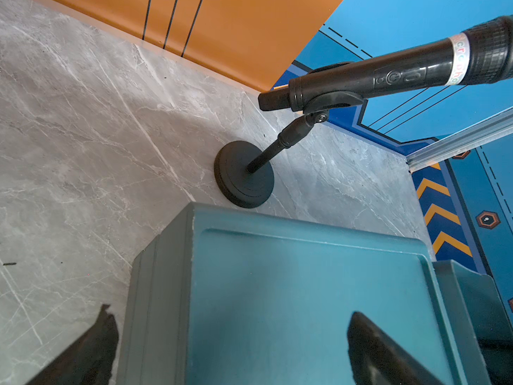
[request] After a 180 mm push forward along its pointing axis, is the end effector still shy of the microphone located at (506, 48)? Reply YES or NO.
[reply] NO
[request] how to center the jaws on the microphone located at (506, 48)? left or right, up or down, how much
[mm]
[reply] The move is 199 mm to the right and 98 mm up.
